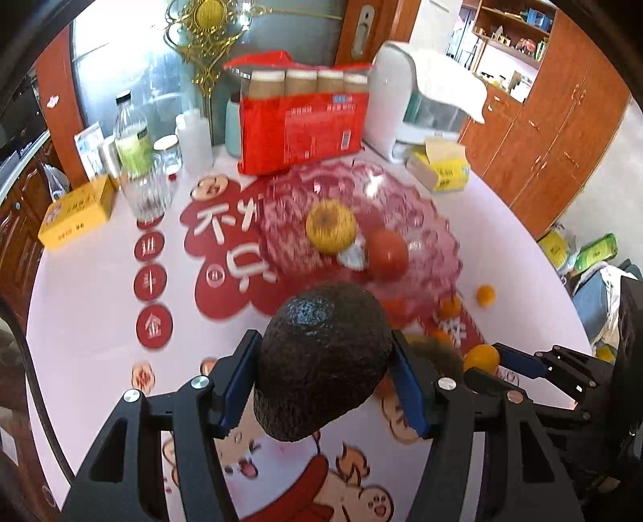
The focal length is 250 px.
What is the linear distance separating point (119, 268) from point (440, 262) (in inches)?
18.44

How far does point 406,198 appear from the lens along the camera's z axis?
372 millimetres

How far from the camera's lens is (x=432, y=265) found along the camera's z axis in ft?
1.038

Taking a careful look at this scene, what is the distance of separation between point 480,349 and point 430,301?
0.102 m

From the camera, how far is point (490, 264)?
403 mm

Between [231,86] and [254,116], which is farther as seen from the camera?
[231,86]

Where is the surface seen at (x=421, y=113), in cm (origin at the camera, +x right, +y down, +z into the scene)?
(22.2, -34.9, 42.4)

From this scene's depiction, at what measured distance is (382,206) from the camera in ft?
1.269

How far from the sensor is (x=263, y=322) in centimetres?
28.2

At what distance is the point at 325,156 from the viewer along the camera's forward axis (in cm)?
47.3

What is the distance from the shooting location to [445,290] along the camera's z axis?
0.865ft

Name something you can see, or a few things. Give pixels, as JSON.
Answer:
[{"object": "ribbed glass", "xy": [147, 193]}, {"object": "round table", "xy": [93, 305]}, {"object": "yellow carton", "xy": [76, 217]}, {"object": "clear bottle", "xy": [131, 133]}]

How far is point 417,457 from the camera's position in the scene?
210 mm

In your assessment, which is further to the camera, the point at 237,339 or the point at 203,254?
the point at 203,254

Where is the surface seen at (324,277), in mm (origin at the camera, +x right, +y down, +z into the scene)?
(7, 7, 327)

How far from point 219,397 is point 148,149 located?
485mm

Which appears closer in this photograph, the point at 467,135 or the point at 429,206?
the point at 429,206

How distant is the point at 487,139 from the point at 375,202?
73.72 inches
